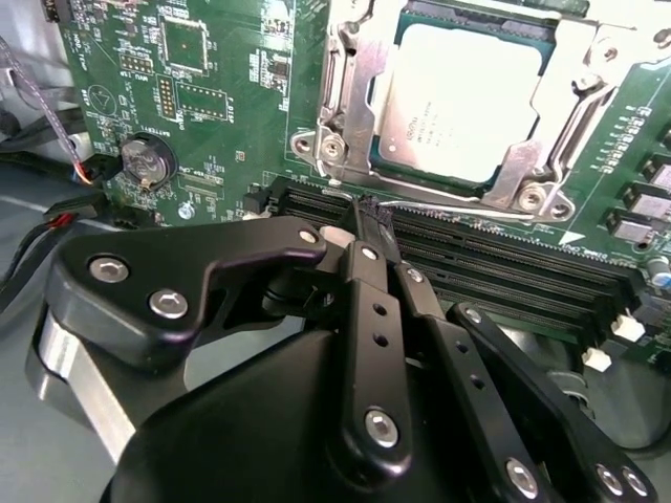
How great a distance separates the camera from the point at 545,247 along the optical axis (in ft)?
0.507

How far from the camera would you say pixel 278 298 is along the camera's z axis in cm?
11.1

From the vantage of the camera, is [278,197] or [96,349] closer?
[96,349]

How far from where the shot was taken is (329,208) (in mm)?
162

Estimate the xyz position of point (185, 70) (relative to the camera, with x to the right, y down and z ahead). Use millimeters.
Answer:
(-54, -64, 148)

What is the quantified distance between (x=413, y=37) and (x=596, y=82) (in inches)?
2.04

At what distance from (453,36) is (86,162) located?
0.498 ft

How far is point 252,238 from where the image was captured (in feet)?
0.331

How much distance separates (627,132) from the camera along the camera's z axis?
4.83 inches

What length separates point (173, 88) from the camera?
153 mm

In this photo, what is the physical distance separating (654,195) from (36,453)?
206mm

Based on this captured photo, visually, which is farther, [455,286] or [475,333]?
[455,286]

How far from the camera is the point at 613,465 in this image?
8.1 centimetres

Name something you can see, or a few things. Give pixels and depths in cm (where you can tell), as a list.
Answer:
- thin silver wire lever (472, 214)
- cpu cover (350, 99): 13.2 cm

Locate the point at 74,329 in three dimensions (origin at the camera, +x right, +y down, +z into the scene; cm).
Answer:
(-4.4, 1.4, 7.0)

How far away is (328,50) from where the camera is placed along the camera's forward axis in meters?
0.125

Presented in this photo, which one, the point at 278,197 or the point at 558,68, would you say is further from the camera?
the point at 278,197

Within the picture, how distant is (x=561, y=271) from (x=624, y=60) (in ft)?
0.248
